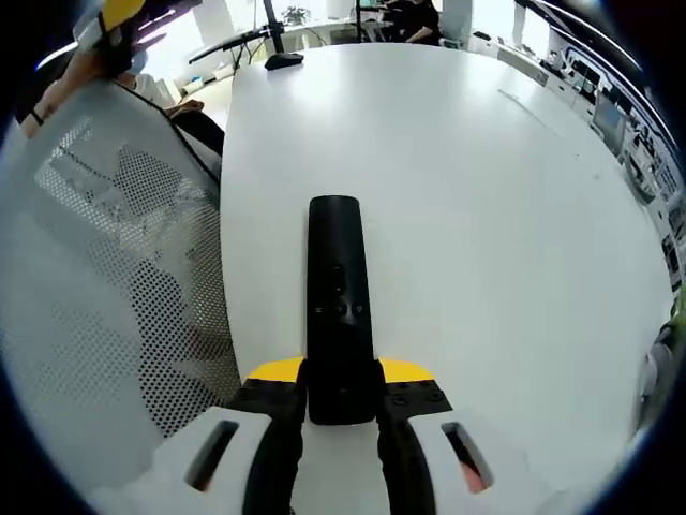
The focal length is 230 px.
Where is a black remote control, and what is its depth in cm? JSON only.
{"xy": [344, 370], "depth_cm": 10.7}
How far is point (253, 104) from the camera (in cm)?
29.2
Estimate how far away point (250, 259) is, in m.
0.160
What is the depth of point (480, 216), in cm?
16.2
